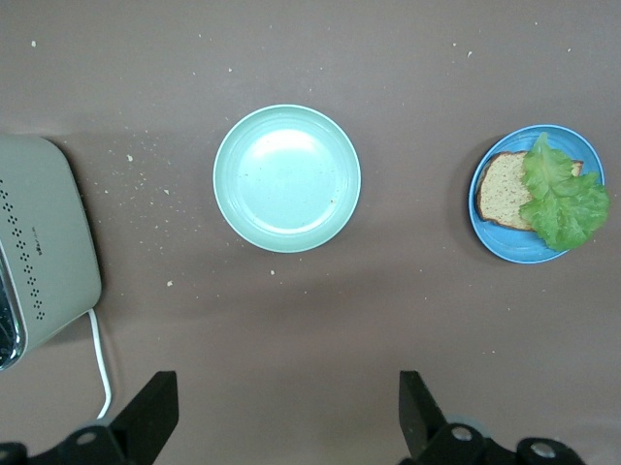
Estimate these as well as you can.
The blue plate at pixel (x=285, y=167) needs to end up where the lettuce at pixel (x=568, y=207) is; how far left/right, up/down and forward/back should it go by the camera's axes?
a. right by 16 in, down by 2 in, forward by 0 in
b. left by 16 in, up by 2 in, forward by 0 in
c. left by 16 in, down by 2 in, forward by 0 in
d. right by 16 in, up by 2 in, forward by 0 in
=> a
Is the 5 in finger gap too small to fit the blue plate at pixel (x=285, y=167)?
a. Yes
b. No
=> a
